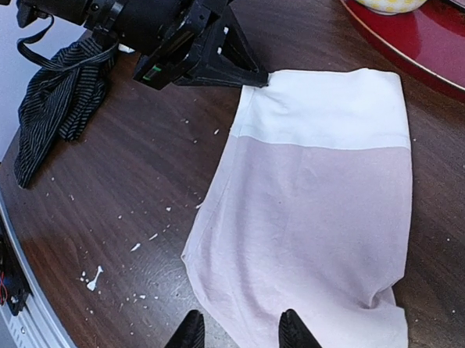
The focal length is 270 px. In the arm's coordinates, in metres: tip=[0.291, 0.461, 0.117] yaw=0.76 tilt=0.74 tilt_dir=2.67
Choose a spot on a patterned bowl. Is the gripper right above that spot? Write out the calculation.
Patterned bowl: pixel (398, 6)
Going straight down, the gripper lands at: (278, 291)
Error right in the image ≈ 0.135 m
Error up in the image ≈ 0.225 m
Image right, in the arm's axes = (cos(yaw), sin(yaw)) = (cos(0.76), sin(0.76)) = (0.725, 0.689)
Image up, in the arm's axes = (-sin(yaw), cos(yaw)) = (-0.689, 0.725)
Move = error right * image right + error up * image up = 0.135 * (0.725, 0.689) + 0.225 * (-0.689, 0.725) = (-0.057, 0.256) m
New position = tip + move = (0.291, 0.461) + (-0.057, 0.256) = (0.234, 0.717) m
Length of the move = sqrt((-0.057)^2 + 0.256^2) = 0.262 m
Lined up (within 0.02 m)? 0.262 >= 0.02, so no
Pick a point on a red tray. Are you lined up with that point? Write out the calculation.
Red tray: pixel (434, 41)
Going straight down, the gripper lands at: (278, 291)
Error right in the image ≈ 0.177 m
Error up in the image ≈ 0.211 m
Image right, in the arm's axes = (cos(yaw), sin(yaw)) = (cos(0.76), sin(0.76)) = (0.725, 0.689)
Image up, in the arm's axes = (-sin(yaw), cos(yaw)) = (-0.689, 0.725)
Move = error right * image right + error up * image up = 0.177 * (0.725, 0.689) + 0.211 * (-0.689, 0.725) = (-0.017, 0.275) m
New position = tip + move = (0.291, 0.461) + (-0.017, 0.275) = (0.274, 0.736) m
Length of the move = sqrt((-0.017)^2 + 0.275^2) = 0.276 m
Lined up (within 0.02 m)? 0.276 >= 0.02, so no
